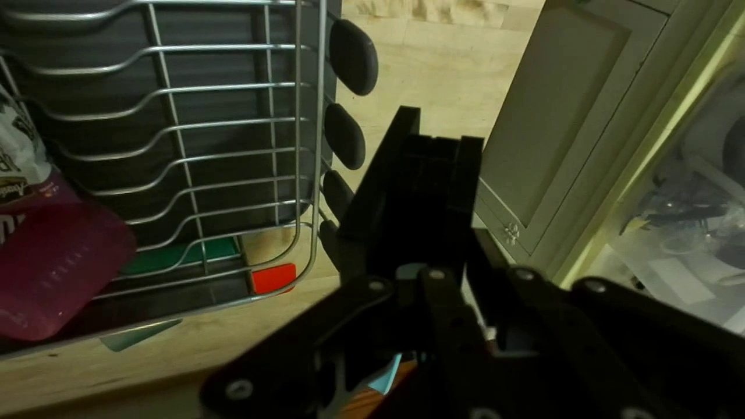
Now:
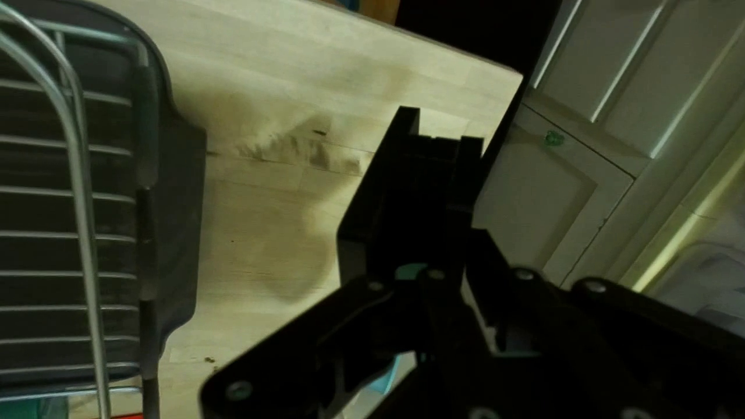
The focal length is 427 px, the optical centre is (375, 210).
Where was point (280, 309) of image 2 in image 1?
hidden
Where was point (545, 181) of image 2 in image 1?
[578, 41]
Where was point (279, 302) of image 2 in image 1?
hidden
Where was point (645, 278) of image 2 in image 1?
[683, 106]
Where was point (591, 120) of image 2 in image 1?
out of view
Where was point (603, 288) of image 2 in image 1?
on the gripper
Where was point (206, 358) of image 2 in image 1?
hidden
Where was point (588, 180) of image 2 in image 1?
[621, 28]
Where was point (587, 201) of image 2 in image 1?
[622, 49]
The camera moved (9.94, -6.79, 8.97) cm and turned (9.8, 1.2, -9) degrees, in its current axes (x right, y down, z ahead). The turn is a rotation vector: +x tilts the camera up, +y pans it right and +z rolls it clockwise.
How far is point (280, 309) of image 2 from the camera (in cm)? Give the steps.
In image 1: hidden, so can't triangulate
Estimated depth: about 41.9 cm
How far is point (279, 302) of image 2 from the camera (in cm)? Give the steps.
In image 1: hidden, so can't triangulate
Estimated depth: about 41.3 cm
